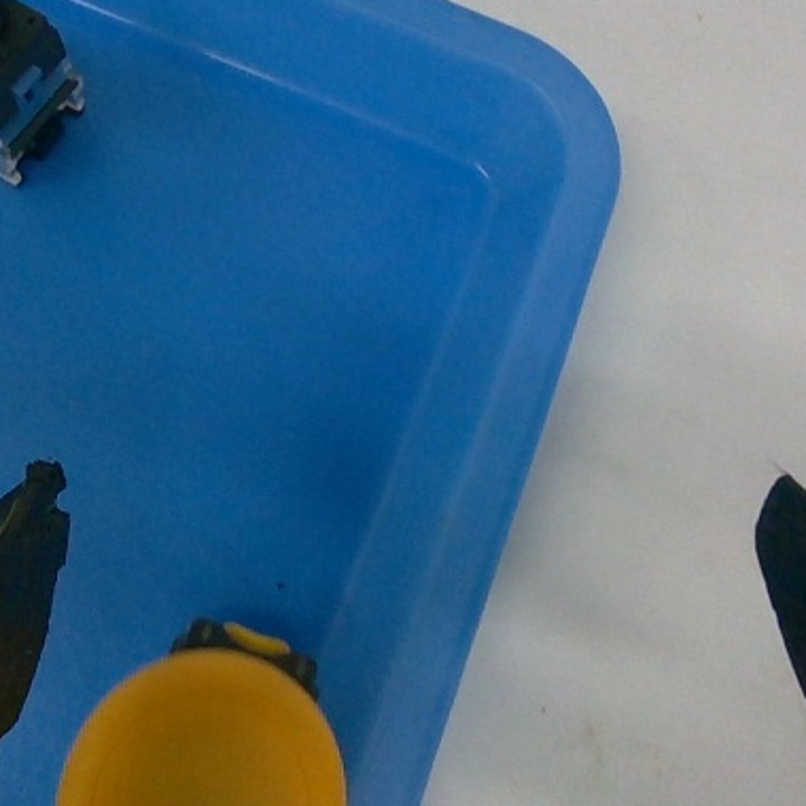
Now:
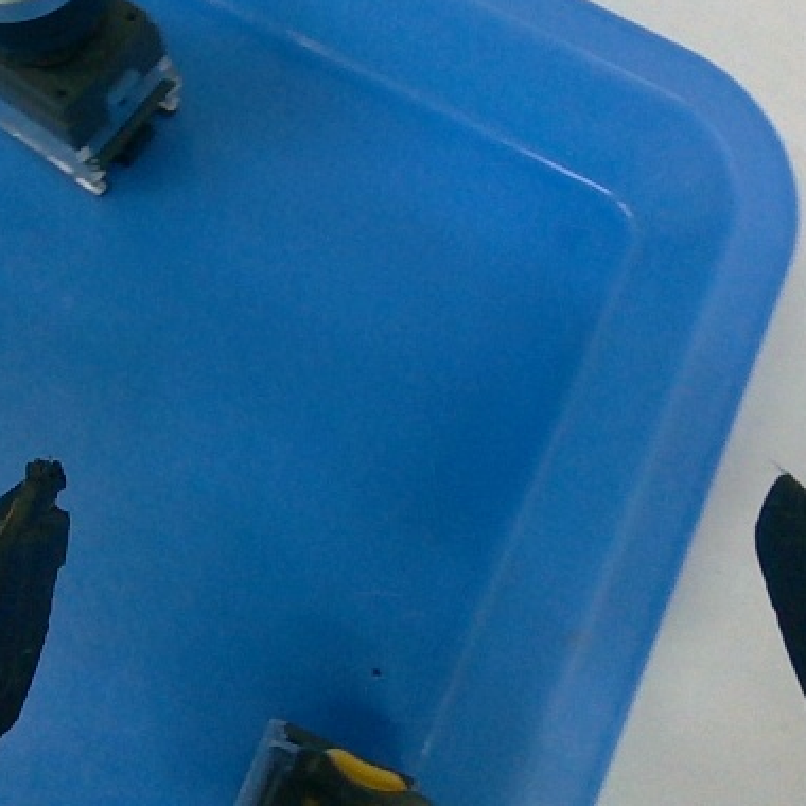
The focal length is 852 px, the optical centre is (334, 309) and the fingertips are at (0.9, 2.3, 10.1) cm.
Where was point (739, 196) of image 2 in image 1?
[570, 150]
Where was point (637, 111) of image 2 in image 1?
[482, 86]
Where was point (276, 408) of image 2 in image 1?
[185, 369]
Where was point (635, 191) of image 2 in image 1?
[487, 156]
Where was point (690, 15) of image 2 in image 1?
[536, 10]
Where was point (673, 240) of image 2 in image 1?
[521, 193]
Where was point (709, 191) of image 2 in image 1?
[546, 149]
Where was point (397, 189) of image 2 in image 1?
[283, 170]
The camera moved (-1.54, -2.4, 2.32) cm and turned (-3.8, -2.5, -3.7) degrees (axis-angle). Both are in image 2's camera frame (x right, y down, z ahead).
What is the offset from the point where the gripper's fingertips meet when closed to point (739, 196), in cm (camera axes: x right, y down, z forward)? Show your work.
In image 1: (570, 150)
Lens distortion: small
Corrected for the turn = (570, 150) rotated by (3.8, 2.5, 3.7) degrees = (626, 105)
Shift in x = 626 - 739 = -113 px
Pixels from centre = 626 - 334 = 292 px
Depth = (focal length · move right - pixels from centre · move ahead) / shift = (852 · (-1.54) - 292 · 2.32) / (-113) = (-1312.08 - 677.44) / (-113) = -1989.52 / (-113) = 17.6 cm
Right of the camera = (x - centre x) · depth / focal length = (739 - 334) · 17.6 / 852 = 8.4 cm
Down from the camera = (y - centre y) · depth / focal length = (196 - 309) · 17.6 / 852 = -2.3 cm
Offset = (right, down, depth) - fingertips = (8.4, -2.3, 17.6) - (0.9, 2.3, 10.1) = (7.5, -4.6, 7.5) cm
Is that point where the fingertips would close? no
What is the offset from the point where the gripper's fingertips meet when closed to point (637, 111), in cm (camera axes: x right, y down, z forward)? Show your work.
In image 1: (482, 86)
Lens distortion: small
Corrected for the turn = (482, 86) rotated by (3.8, 2.5, 3.7) degrees = (540, 34)
Shift in x = 540 - 637 = -97 px
Pixels from centre = 540 - 334 = 206 px
Depth = (focal length · move right - pixels from centre · move ahead) / shift = (852 · (-1.54) - 206 · 2.32) / (-97) = (-1312.08 - 477.92) / (-97) = -1790 / (-97) = 18.5 cm
Right of the camera = (x - centre x) · depth / focal length = (637 - 334) · 18.5 / 852 = 6.6 cm
Down from the camera = (y - centre y) · depth / focal length = (111 - 309) · 18.5 / 852 = -4.3 cm
Offset = (right, down, depth) - fingertips = (6.6, -4.3, 18.5) - (0.9, 2.3, 10.1) = (5.7, -6.6, 8.4) cm
Is that point where the fingertips would close? no
